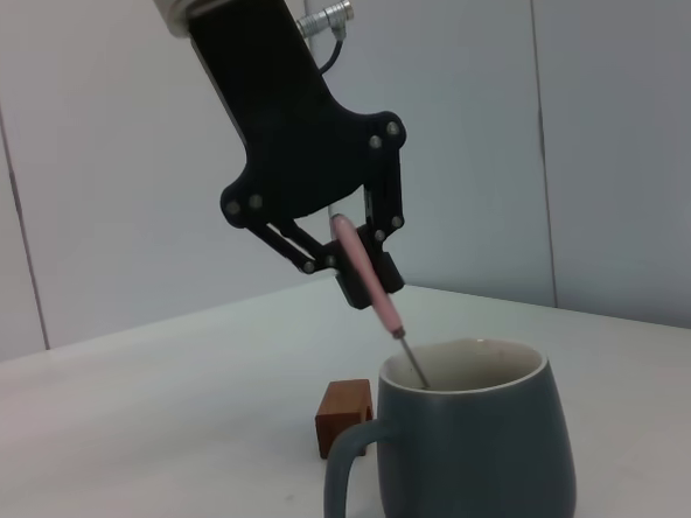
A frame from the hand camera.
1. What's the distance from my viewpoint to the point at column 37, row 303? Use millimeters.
833 mm
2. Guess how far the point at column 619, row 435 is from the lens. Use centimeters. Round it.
44 cm
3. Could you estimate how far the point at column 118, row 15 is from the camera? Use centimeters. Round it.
85 cm
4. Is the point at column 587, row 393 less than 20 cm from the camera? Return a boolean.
False
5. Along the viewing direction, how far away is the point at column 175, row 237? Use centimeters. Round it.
92 cm
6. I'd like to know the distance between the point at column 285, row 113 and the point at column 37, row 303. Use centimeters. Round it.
63 cm
